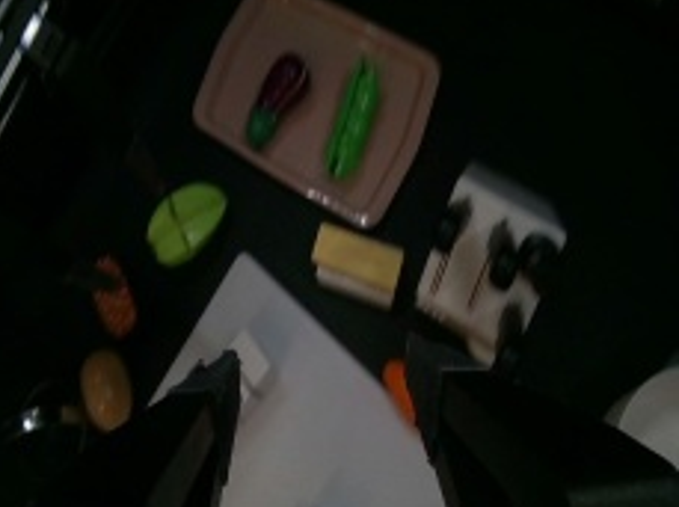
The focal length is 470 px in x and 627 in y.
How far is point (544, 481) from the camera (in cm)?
7.6
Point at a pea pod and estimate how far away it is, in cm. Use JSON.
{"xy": [357, 114], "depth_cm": 43.4}
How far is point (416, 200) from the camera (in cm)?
44.0
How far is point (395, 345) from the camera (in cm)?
41.8
